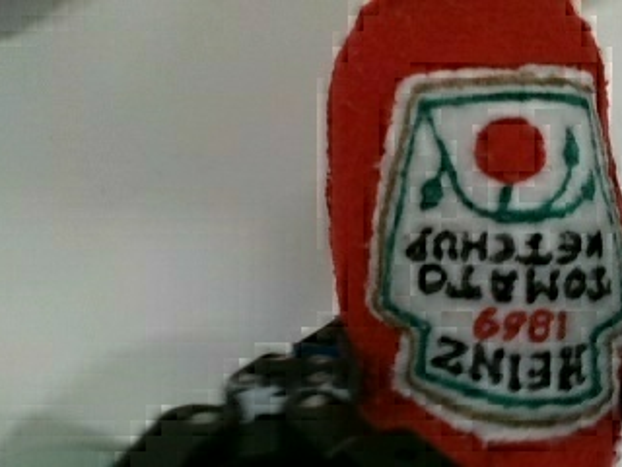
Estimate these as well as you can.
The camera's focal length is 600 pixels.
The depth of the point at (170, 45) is 222mm.
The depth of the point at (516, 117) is 123mm.
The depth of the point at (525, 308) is 123mm.
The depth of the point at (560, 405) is 124mm.
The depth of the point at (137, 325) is 214mm.
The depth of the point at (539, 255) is 123mm.
